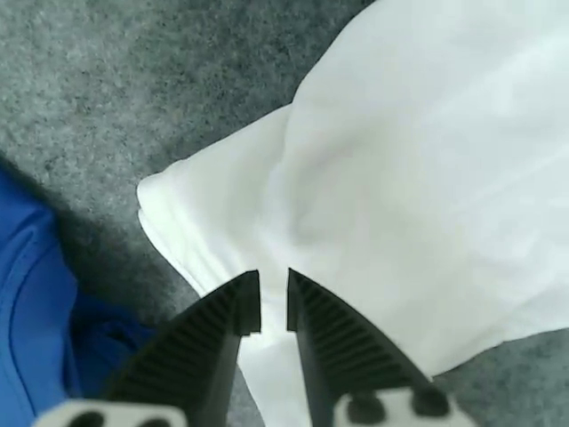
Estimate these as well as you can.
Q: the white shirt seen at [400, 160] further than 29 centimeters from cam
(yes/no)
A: no
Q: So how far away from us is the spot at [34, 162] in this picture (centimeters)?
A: 16.7
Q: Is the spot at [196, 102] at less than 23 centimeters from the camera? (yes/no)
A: yes
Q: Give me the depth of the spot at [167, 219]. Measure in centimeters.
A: 17.0
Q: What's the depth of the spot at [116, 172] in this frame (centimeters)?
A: 16.6
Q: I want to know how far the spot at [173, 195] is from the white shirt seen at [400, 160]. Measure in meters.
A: 0.093
